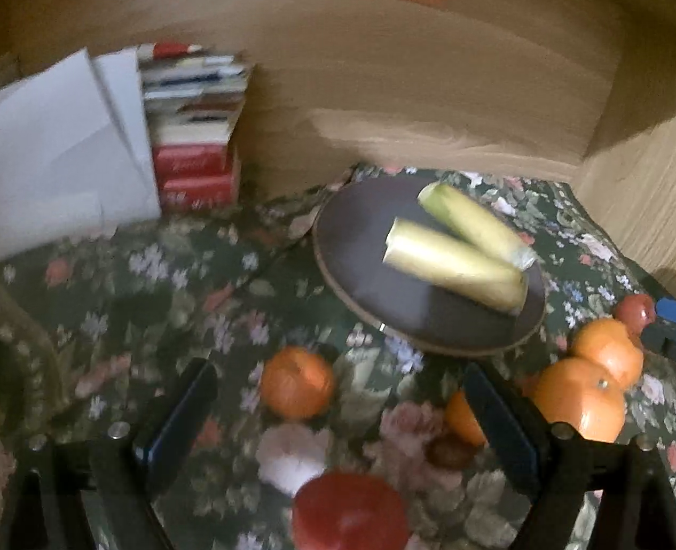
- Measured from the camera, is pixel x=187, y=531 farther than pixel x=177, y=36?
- no
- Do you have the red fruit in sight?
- yes
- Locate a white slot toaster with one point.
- No white slot toaster in view, so I can't say.
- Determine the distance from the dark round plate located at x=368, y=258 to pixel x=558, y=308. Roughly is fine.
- 7 inches
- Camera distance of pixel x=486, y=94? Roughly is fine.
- 13 inches
